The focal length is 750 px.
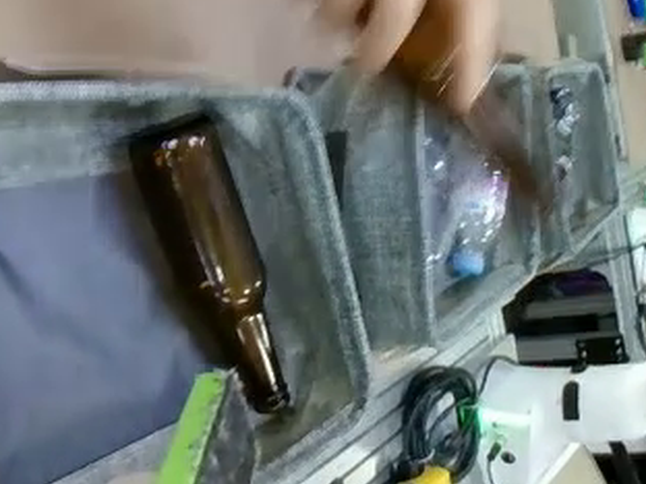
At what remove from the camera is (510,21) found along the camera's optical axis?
3.241 feet

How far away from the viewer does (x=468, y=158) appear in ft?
2.342

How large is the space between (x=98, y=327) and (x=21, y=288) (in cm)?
5.6

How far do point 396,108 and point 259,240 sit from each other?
133 mm

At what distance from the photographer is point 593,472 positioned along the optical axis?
4.195 feet

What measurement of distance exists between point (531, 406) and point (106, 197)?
76.7cm

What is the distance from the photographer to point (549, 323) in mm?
2253

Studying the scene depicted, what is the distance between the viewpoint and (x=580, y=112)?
106.3 centimetres

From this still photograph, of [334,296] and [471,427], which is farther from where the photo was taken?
[471,427]

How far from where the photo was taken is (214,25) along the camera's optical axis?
520 mm

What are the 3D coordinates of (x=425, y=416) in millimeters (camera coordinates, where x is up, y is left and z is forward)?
(-230, -130, 960)

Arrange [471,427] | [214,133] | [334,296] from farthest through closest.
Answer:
1. [471,427]
2. [334,296]
3. [214,133]

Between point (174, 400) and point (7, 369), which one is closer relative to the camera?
point (7, 369)

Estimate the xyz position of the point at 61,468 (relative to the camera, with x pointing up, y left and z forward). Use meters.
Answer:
(-0.125, 0.146, 0.386)

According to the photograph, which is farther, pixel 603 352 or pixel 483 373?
pixel 603 352

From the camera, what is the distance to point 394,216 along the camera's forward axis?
0.537m

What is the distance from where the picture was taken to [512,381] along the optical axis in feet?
3.494

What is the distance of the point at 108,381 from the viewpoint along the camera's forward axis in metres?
0.420

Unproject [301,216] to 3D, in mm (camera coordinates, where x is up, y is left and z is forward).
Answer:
(17, 15, 500)

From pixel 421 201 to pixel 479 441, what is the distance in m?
0.617

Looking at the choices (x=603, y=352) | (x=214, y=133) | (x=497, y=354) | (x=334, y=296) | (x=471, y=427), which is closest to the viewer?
(x=214, y=133)

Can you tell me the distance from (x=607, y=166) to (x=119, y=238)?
0.839 m

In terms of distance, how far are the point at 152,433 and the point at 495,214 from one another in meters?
0.427
